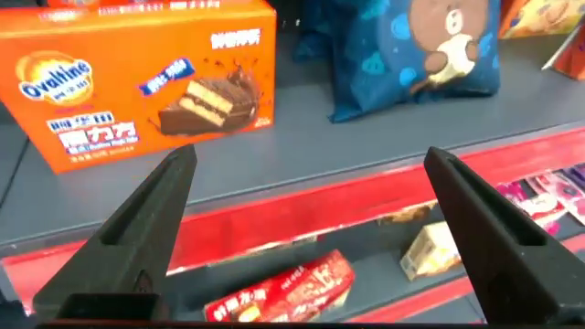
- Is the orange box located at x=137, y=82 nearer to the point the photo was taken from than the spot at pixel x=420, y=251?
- Yes
